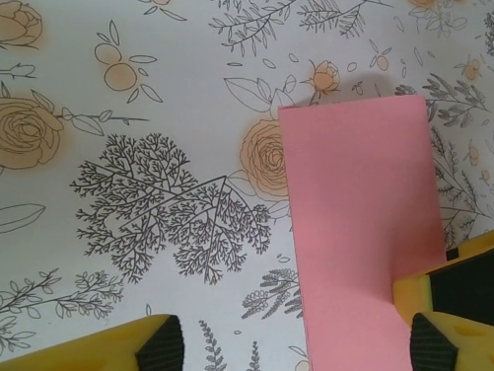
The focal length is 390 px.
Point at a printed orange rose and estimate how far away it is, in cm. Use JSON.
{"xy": [15, 133], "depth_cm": 13.6}
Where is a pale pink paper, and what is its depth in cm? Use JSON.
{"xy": [359, 156], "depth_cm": 20.7}
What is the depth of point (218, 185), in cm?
17.4
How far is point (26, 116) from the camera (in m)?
0.138
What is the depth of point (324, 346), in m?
0.194
